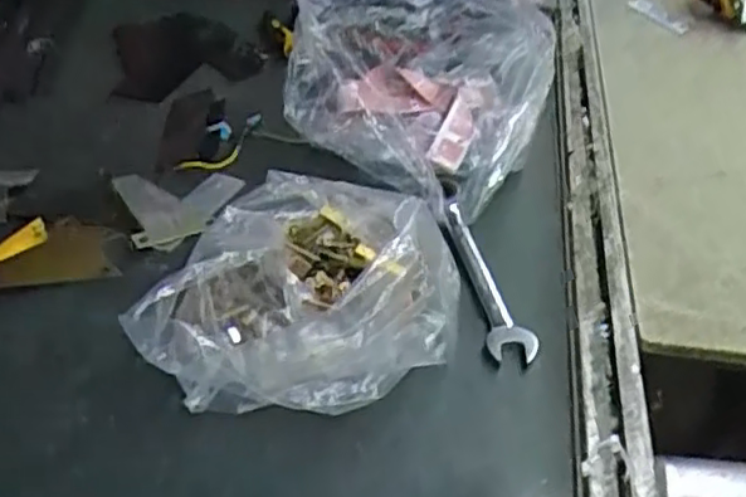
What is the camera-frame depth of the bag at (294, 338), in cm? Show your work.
Edges: (119, 315), (458, 313)
Actual size parallel to the image plane ≈ 21.7 cm
Apparent size = √((458 - 119)² + (315 - 313)²) = 339 px
Focal length ≈ 830 px
Distance from the camera = focal length · actual size / apparent size = 830 · 21.7 / 339 = 53.1 cm
